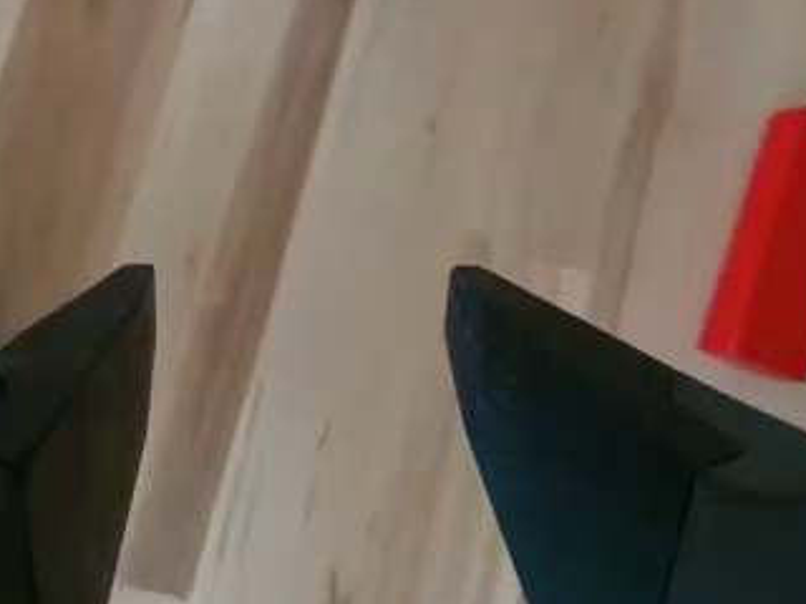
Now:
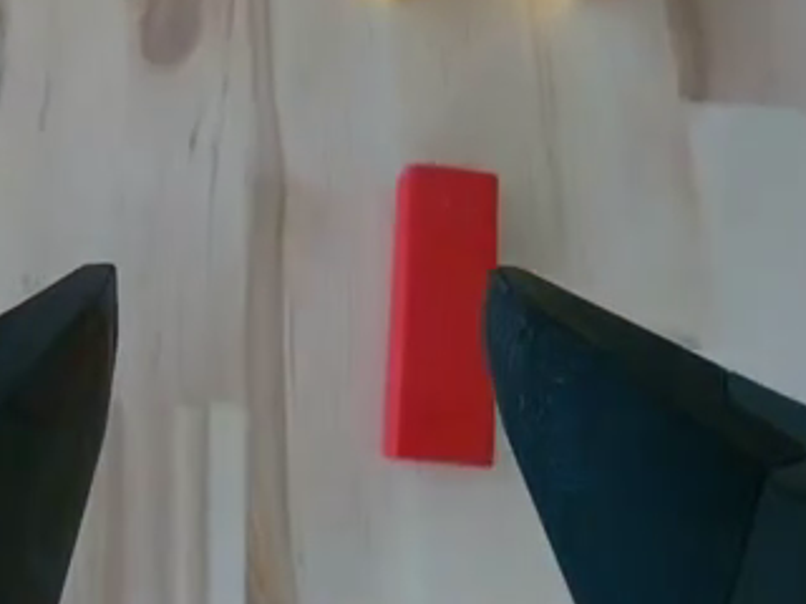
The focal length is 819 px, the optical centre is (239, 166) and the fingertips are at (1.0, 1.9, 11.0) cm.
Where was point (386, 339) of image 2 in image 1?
[724, 251]
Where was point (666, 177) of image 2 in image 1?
out of view
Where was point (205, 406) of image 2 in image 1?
[559, 267]
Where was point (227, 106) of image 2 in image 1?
[637, 3]
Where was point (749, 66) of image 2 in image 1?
out of view
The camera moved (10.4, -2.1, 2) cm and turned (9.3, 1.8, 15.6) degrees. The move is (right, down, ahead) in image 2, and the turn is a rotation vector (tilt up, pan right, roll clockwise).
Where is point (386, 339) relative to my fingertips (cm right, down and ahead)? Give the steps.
Match in image 1: (724, 251)
Lens distortion: small
With the camera's turn undone = (724, 251) rotated by (-9.3, -1.8, -15.6) degrees = (721, 252)
Shift in x = 721 - 386 = 335 px
Pixels from centre = 721 - 239 = 482 px
Depth = (focal length · move right - pixels from centre · move ahead) / shift = (819 · 10.4 - 482 · 2) / 335 = (8517.6 - 964) / 335 = 7553.6 / 335 = 22.5 cm
Right of the camera = (x - centre x) · depth / focal length = (386 - 239) · 22.5 / 819 = 4.0 cm
Down from the camera = (y - centre y) · depth / focal length = (339 - 166) · 22.5 / 819 = 4.8 cm
From the fingertips = (right, down, depth) - fingertips = (4.0, 4.8, 22.5) - (1.0, 1.9, 11.0) = (3.0, 2.9, 11.5) cm
Between the fingers? no
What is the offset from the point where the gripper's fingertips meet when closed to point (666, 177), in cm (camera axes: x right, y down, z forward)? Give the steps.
Match in image 1: out of view, so can't triangulate
Estimated depth ≈ 24.1 cm
Right of the camera = (x - centre x) · depth / focal length = (666 - 239) · 24.1 / 819 = 12.6 cm
Down from the camera = (y - centre y) · depth / focal length = (177 - 166) · 24.1 / 819 = 0.3 cm
From the fingertips = (right, down, depth) - fingertips = (12.6, 0.3, 24.1) - (1.0, 1.9, 11.0) = (11.6, -1.6, 13.1) cm
Between the fingers? no
